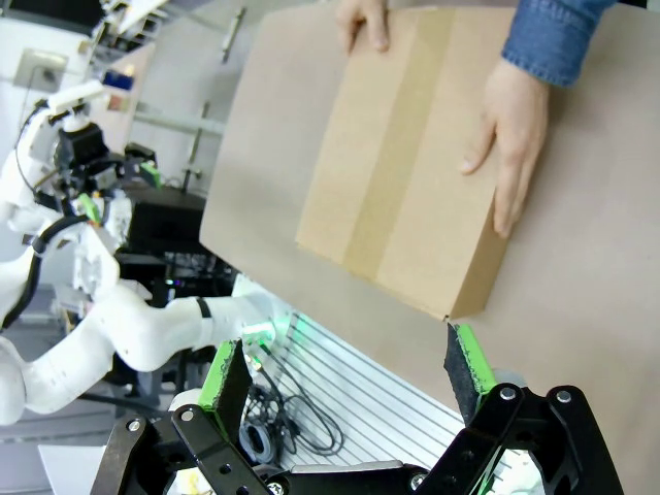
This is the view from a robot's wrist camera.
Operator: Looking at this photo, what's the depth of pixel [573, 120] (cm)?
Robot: about 36.7 centimetres
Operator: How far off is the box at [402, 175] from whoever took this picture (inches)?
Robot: about 16.2 inches
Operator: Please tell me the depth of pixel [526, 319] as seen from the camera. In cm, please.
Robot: about 40.7 centimetres
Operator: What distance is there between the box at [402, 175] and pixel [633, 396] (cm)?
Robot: about 37.8 centimetres
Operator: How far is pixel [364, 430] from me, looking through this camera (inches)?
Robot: about 28.4 inches
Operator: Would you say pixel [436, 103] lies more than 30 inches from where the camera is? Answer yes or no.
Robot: no
